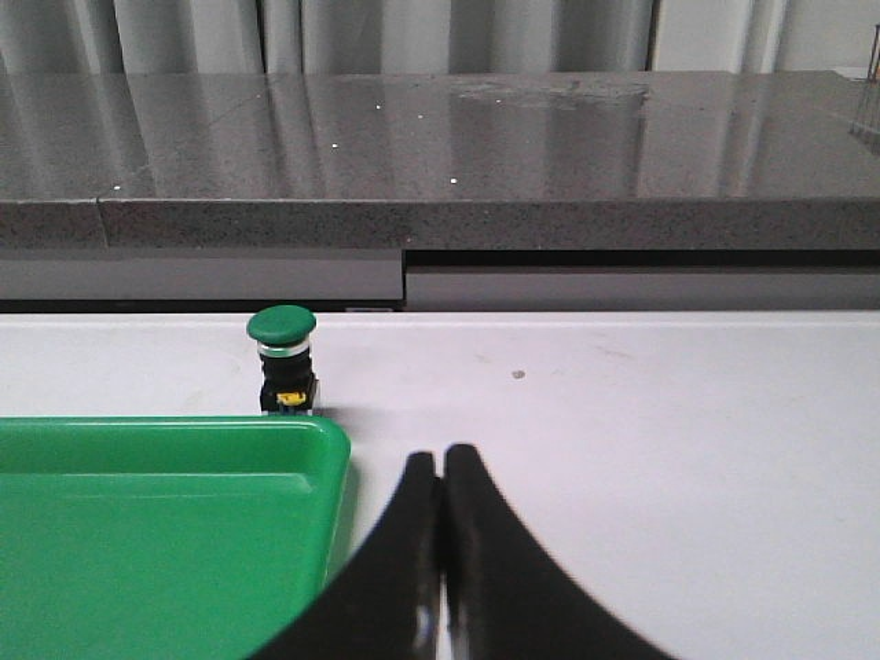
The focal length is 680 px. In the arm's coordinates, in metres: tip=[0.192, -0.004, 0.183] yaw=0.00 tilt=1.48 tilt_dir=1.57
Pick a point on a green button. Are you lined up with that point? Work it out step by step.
Green button: at (282, 323)
Going straight down, the gripper lands: below the image
Gap right in the image ≈ -0.092 m
Gap up in the image ≈ 0.250 m
Image right, in the arm's axes = (cos(yaw), sin(yaw)) = (cos(0.00), sin(0.00)) = (1.000, 0.000)
Image up, in the arm's axes = (-sin(yaw), cos(yaw)) = (0.000, 1.000)
Move = gap right × image right + gap up × image up = -0.092 × (1.000, 0.000) + 0.250 × (0.000, 1.000) = (-0.092, 0.250) m
Target = tip + move = (0.192, -0.004) + (-0.092, 0.250) = (0.100, 0.246) m
Length of the move = √((-0.092)² + 0.250²) = 0.266 m
Lined up (within 0.02 m)? 0.266 ≥ 0.02, so no
